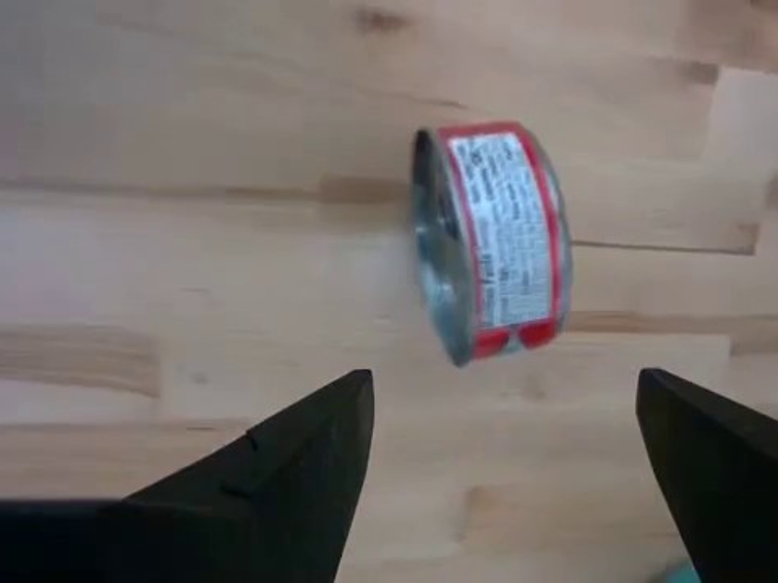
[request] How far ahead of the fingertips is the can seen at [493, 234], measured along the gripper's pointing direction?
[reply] 5.3 centimetres or so.
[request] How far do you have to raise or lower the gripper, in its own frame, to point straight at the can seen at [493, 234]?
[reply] It's 2.0 centimetres up.
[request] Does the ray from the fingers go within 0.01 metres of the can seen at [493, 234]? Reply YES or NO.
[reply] NO.
